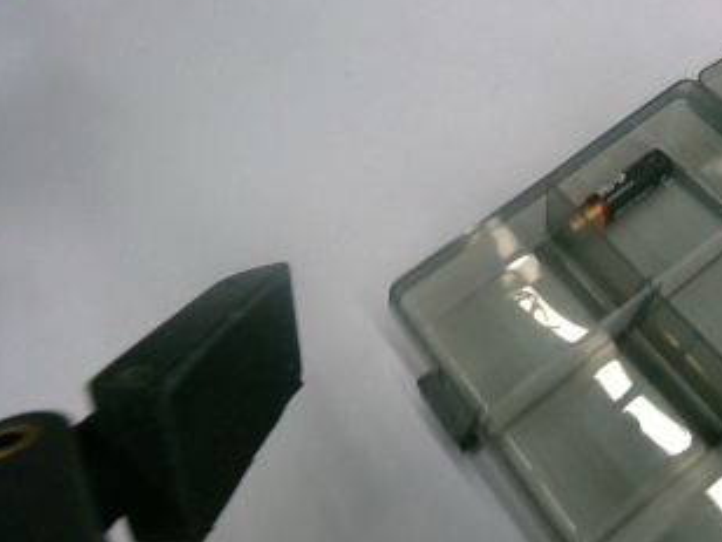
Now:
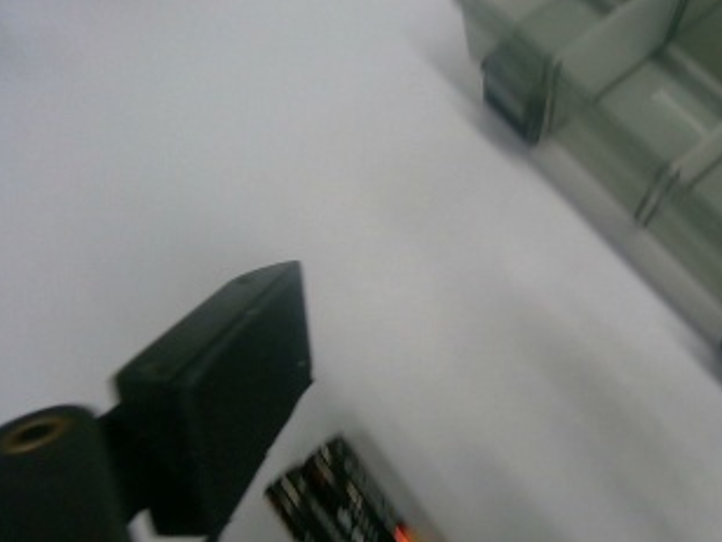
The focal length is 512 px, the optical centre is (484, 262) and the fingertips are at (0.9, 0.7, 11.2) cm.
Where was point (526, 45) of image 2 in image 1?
[453, 386]
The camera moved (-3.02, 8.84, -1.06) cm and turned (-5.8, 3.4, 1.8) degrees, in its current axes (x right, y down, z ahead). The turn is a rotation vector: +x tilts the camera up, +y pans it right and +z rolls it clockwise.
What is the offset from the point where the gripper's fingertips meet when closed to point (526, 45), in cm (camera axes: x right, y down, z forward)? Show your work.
Same point in image 1: (453, 386)
Lens distortion: small
Corrected for the turn = (453, 386) rotated by (5.8, -3.4, -1.8) degrees = (426, 334)
Shift in y = 334 − 45 = 289 px
Pixels from centre = 334 − 262 = 72 px
Depth = (focal length × move down − pixels from centre × move ahead) / shift = (512 × 8.84 − 72 × (-1.06)) / 289 = (4526.08 − (-76.32)) / 289 = 4602.4 / 289 = 15.9 cm
Right of the camera = (x − centre x) × depth / focal length = (526 − 484) × 15.9 / 512 = 1.3 cm
Down from the camera = (y − centre y) × depth / focal length = (45 − 262) × 15.9 / 512 = -6.7 cm
From the fingertips = (right, down, depth) − fingertips = (1.3, -6.7, 15.9) − (0.9, 0.7, 11.2) = (0.4, -7.4, 4.7) cm
Is that point where the fingertips would close? no
